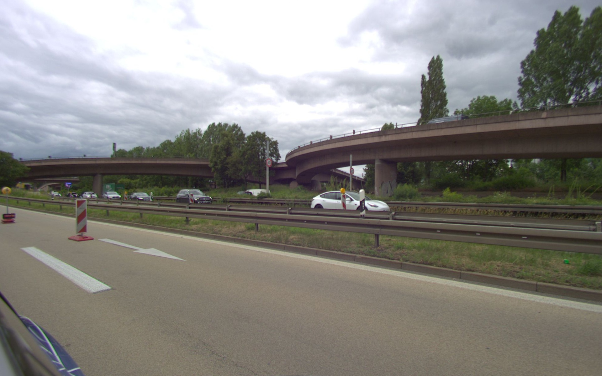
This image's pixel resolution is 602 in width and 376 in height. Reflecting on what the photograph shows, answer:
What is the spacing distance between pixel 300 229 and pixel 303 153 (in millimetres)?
41980

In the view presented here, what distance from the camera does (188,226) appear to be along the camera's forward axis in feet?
38.1

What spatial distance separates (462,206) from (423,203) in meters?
1.95

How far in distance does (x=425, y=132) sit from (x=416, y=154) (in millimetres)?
3914

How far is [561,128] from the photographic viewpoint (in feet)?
76.2

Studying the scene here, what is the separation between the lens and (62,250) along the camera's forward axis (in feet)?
26.8

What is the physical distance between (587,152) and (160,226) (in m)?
29.5

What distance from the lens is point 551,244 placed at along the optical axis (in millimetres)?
4753

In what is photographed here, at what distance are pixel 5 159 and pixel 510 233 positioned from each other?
7341cm

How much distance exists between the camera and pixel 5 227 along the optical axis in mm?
13895

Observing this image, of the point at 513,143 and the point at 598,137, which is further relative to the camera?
the point at 513,143

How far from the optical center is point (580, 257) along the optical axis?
5.51 meters

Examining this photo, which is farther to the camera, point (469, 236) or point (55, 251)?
point (55, 251)

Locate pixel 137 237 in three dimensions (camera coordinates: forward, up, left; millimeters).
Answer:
(10097, -1601, 5126)

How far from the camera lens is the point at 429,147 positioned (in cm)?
3240

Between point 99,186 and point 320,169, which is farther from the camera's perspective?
point 99,186

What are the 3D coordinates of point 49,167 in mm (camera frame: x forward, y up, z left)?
(68627, 4130, 54146)

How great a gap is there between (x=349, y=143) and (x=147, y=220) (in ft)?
95.0

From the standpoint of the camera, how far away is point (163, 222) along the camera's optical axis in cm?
1288

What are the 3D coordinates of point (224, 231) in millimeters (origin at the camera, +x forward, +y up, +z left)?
(10112, -1401, 2329)

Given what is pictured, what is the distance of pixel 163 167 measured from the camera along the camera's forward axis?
7248 centimetres

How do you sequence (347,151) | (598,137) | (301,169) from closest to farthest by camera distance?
(598,137) < (347,151) < (301,169)

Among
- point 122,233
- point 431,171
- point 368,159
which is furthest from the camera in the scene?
point 431,171
